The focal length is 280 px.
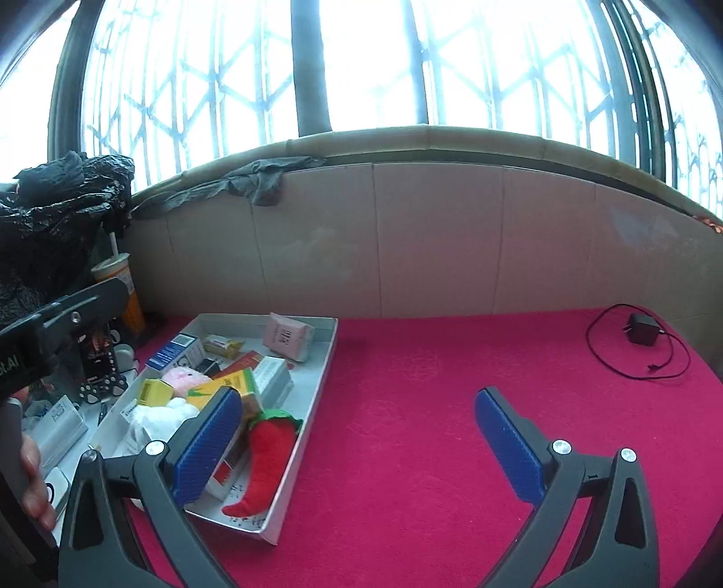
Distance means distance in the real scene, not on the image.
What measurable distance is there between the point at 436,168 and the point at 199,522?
20.07 inches

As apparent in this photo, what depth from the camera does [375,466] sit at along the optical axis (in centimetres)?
23.5

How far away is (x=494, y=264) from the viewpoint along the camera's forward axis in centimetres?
41.1

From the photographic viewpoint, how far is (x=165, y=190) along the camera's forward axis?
0.407 metres

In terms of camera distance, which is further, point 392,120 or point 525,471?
point 392,120

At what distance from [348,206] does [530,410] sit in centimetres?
36.7

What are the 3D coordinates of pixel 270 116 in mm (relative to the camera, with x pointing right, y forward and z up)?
(-204, 522, 447)

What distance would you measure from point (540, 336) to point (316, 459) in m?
0.370

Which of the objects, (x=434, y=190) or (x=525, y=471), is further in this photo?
(x=434, y=190)

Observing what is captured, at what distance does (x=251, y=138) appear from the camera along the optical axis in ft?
1.799

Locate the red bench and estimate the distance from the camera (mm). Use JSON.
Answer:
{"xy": [428, 406], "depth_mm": 295}

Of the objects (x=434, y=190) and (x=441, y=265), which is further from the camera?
(x=441, y=265)

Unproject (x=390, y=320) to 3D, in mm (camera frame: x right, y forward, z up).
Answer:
(54, 463, -22)

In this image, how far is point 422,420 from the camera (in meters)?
0.278

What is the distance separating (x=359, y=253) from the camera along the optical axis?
42.8 cm

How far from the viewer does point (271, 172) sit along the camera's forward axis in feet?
1.235

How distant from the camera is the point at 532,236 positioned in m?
0.381

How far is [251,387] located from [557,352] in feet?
1.336
